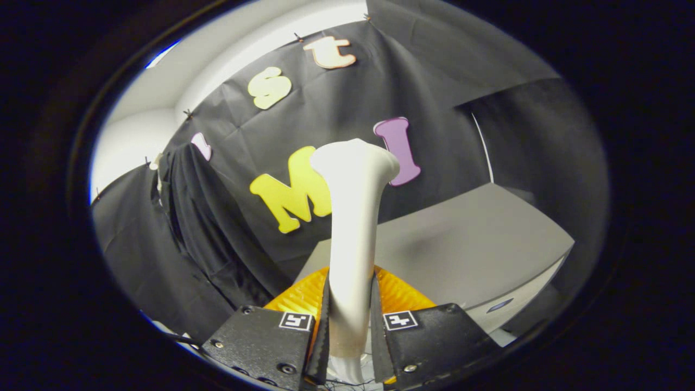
depth reading for the grey table near (466, 244) = 23.4 cm
the white plastic garment steamer near (353, 239) camera distance = 12.0 cm
the dark hanging garment near (206, 227) depth = 28.8 cm
